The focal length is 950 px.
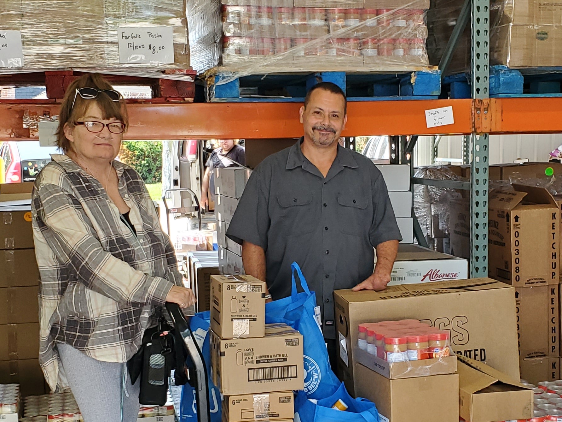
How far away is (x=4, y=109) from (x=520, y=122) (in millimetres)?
2726

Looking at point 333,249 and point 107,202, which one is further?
point 333,249

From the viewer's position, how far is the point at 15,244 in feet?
20.4

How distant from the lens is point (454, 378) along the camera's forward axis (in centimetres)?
375

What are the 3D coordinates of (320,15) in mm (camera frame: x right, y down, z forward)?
(200, -971, 4842)

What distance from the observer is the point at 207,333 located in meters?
4.23

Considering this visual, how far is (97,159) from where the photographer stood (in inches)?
151

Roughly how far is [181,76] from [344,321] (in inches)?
59.0

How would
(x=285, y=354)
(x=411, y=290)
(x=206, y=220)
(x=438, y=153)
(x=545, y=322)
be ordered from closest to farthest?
(x=285, y=354)
(x=411, y=290)
(x=545, y=322)
(x=206, y=220)
(x=438, y=153)

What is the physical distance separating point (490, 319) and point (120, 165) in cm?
183

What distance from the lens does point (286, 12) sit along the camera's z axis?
15.8 ft

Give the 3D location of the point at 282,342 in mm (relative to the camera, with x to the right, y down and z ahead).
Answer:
(8, 509, 3658)

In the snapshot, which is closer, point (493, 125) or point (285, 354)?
point (285, 354)

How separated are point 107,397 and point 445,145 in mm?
15373

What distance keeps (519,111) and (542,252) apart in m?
0.83

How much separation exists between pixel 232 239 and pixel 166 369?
3.93ft

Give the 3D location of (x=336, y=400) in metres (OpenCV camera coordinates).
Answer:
(0.22, 0.76, 3.76)

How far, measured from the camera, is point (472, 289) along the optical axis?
174 inches

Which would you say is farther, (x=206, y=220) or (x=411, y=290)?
(x=206, y=220)

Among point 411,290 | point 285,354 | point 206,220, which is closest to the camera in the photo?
point 285,354

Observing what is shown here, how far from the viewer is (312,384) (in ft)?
12.6

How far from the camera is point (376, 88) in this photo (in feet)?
17.5

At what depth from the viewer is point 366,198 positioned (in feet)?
15.7
